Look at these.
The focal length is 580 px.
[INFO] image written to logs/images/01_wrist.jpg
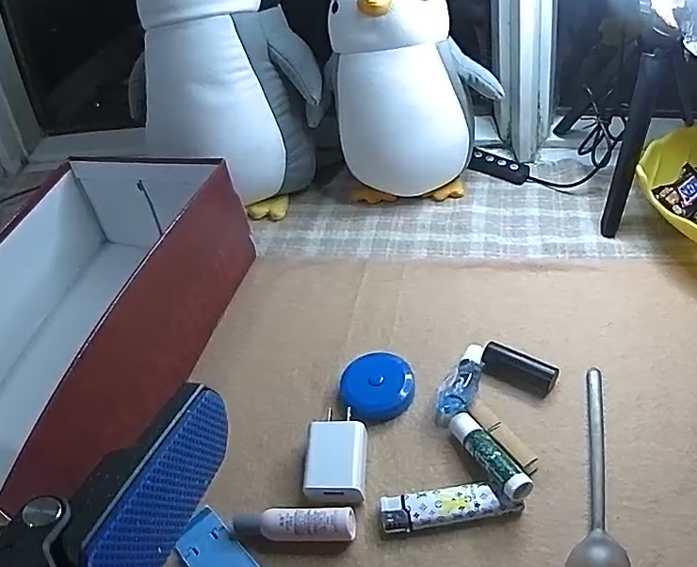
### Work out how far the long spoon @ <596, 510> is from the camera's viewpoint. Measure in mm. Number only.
301

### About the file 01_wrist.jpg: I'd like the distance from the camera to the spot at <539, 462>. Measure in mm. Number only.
334

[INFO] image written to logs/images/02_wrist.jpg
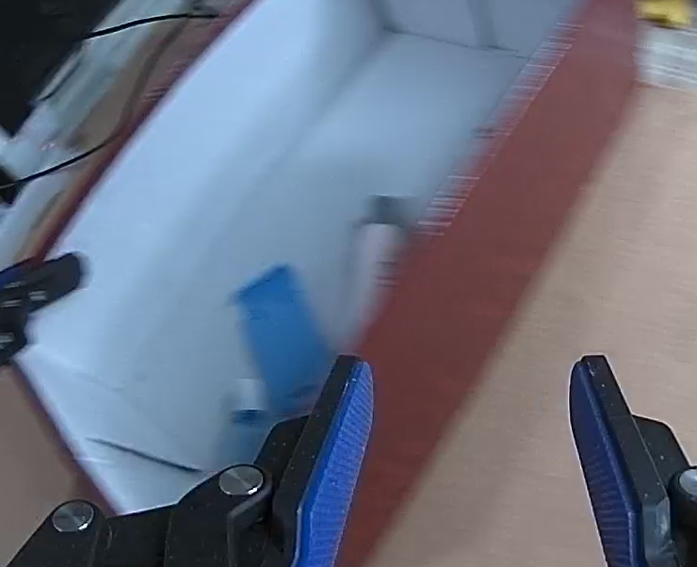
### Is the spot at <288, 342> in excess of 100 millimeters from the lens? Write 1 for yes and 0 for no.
1

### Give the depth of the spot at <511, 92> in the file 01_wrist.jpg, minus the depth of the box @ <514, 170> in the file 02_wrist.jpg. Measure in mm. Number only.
336

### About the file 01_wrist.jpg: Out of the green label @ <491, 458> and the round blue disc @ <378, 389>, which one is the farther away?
round blue disc

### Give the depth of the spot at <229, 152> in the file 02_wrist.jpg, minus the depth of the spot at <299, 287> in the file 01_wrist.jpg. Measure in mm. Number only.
-152

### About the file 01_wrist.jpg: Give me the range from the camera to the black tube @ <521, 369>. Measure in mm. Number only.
373

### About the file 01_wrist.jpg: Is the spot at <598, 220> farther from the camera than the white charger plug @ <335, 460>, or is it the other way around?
spot at <598, 220>

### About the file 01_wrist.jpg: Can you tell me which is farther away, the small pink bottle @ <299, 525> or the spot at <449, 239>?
spot at <449, 239>

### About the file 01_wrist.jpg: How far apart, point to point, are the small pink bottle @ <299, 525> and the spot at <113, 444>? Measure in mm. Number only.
133

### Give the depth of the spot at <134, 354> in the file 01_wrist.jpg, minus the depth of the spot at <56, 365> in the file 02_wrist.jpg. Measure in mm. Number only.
76

